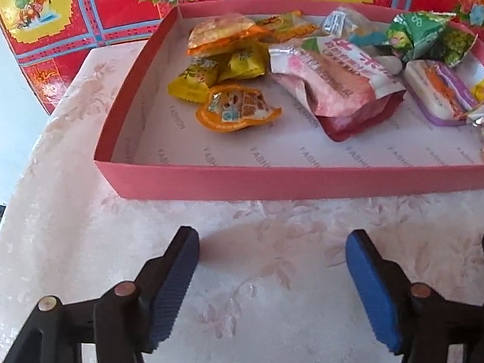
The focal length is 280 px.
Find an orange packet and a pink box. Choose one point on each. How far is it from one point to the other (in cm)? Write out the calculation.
Orange packet: pixel (232, 108), depth ≈ 14.8 cm
Pink box: pixel (152, 151), depth ≈ 15.3 cm
Difference in the image plane ≈ 5.2 cm
Depth difference = 15.3 − 14.8 = 0.5 cm
Total distance = √(difference in the image plane² + depth difference²) = √(5.2² + 0.5²) = 5.2 cm
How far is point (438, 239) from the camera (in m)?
0.122
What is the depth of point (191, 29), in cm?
22.1
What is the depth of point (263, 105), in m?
0.154
